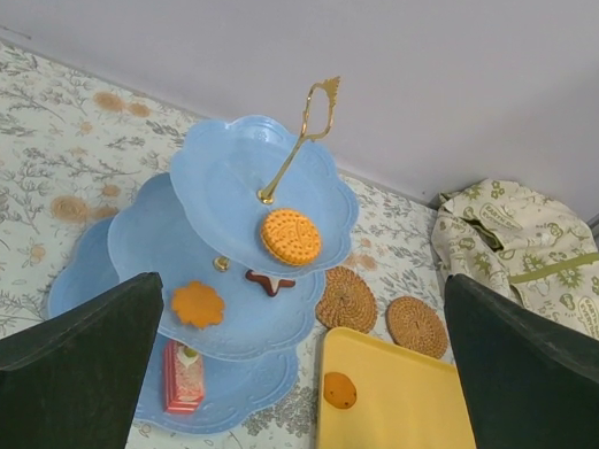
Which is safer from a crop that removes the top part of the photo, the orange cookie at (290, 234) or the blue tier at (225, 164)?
The orange cookie
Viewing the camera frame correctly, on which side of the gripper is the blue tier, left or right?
Left
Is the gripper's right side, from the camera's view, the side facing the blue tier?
No
